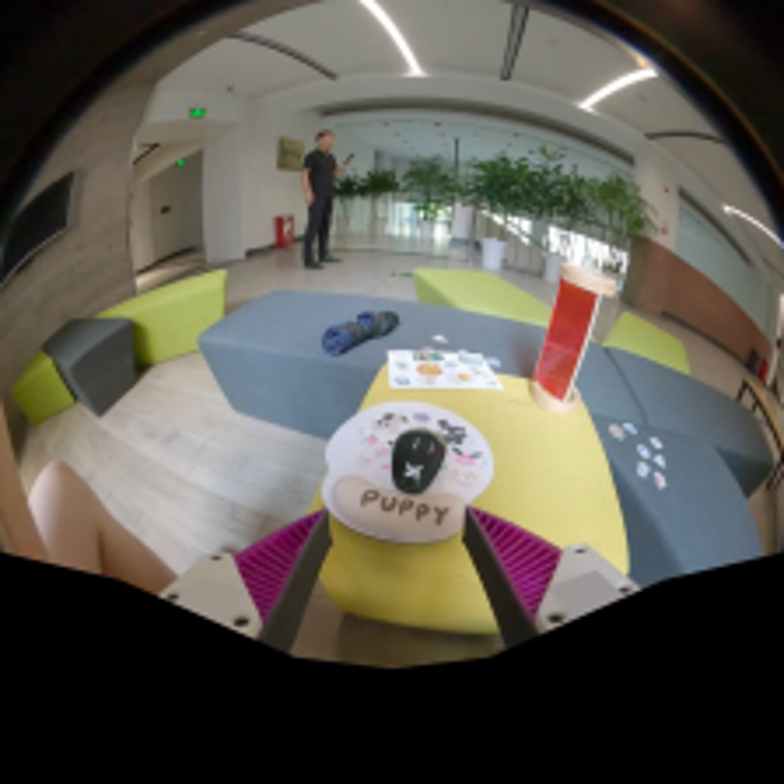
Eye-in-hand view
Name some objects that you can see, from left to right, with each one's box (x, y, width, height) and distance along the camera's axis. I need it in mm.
1. dark gray ottoman: [200, 290, 440, 148], 820 mm
2. white puppy mouse pad: [322, 402, 172, 140], 346 mm
3. dark blue folded umbrella: [322, 322, 46, 35], 721 mm
4. green potted plant: [336, 175, 28, 59], 5287 mm
5. green potted plant: [364, 172, 35, 62], 5168 mm
6. black computer mouse: [392, 427, 56, 67], 358 mm
7. green potted plant: [402, 158, 53, 80], 5008 mm
8. green bench: [413, 270, 137, 59], 1281 mm
9. green potted plant: [458, 154, 67, 116], 3022 mm

